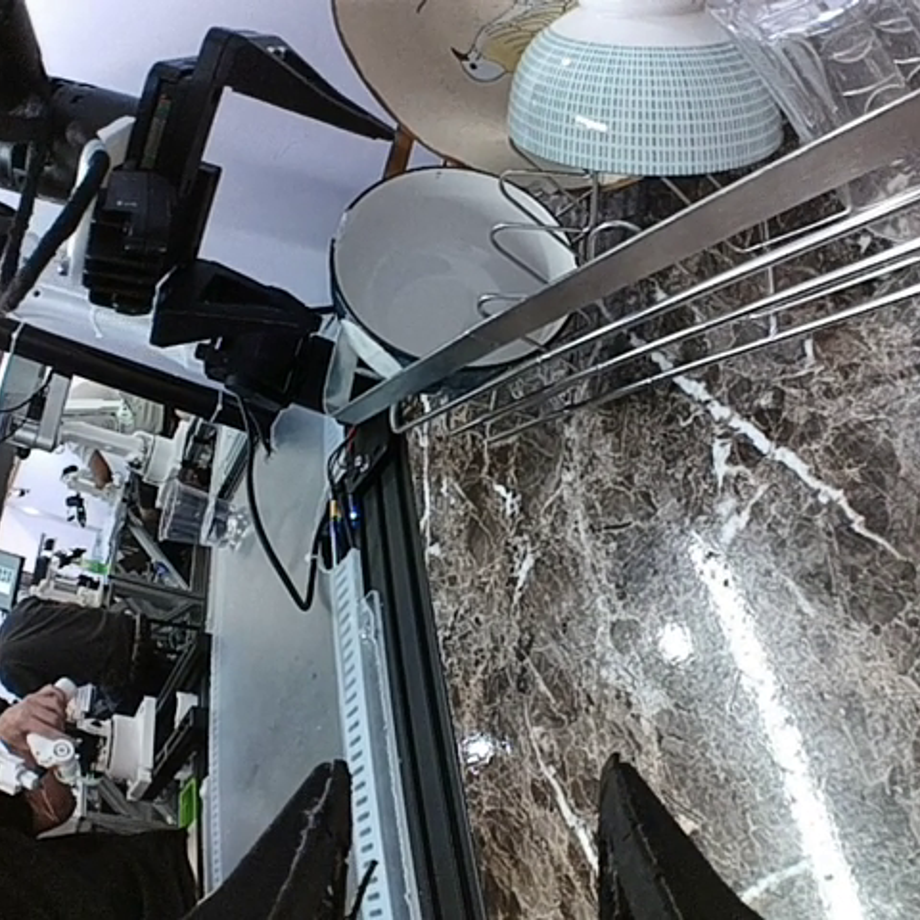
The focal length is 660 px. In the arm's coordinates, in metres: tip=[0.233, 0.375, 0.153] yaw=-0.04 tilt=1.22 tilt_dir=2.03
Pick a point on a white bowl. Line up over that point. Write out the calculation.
White bowl: pixel (416, 259)
Spot straight below the gripper: (844, 764)
Error right in the image ≈ -0.097 m
Error up in the image ≈ 0.224 m
Image right, in the arm's axes = (cos(yaw), sin(yaw)) = (cos(-0.04), sin(-0.04)) = (0.999, -0.040)
Image up, in the arm's axes = (-sin(yaw), cos(yaw)) = (0.040, 0.999)
Move = error right × image right + error up × image up = -0.097 × (0.999, -0.040) + 0.224 × (0.040, 0.999) = (-0.088, 0.228) m
Goal = tip + move = (0.233, 0.375) + (-0.088, 0.228) = (0.145, 0.603) m
Length of the move = √((-0.088)² + 0.228²) = 0.244 m
Lined up before the move (within 0.02 m)? 0.244 ≥ 0.02, so no
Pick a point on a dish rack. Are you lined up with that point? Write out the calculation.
Dish rack: pixel (616, 353)
Spot straight below the gripper: (844, 764)
Error right in the image ≈ -0.073 m
Error up in the image ≈ 0.204 m
Image right, in the arm's axes = (cos(yaw), sin(yaw)) = (cos(-0.04), sin(-0.04)) = (0.999, -0.040)
Image up, in the arm's axes = (-sin(yaw), cos(yaw)) = (0.040, 0.999)
Move = error right × image right + error up × image up = -0.073 × (0.999, -0.040) + 0.204 × (0.040, 0.999) = (-0.065, 0.207) m
Goal = tip + move = (0.233, 0.375) + (-0.065, 0.207) = (0.168, 0.582) m
Length of the move = √((-0.065)² + 0.207²) = 0.217 m
Lined up (within 0.02 m)? 0.217 ≥ 0.02, so no
